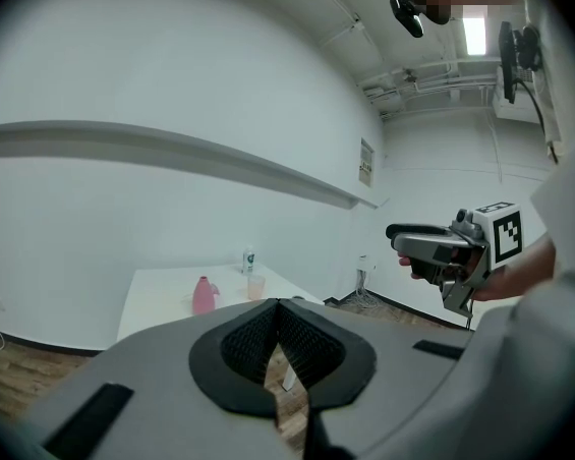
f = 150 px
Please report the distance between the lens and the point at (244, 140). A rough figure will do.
81 centimetres
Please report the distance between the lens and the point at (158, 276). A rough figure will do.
63 centimetres
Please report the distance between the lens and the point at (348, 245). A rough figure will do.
205 centimetres
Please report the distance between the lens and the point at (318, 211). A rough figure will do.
156 centimetres
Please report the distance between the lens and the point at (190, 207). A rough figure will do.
82 centimetres
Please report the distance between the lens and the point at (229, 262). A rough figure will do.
103 centimetres
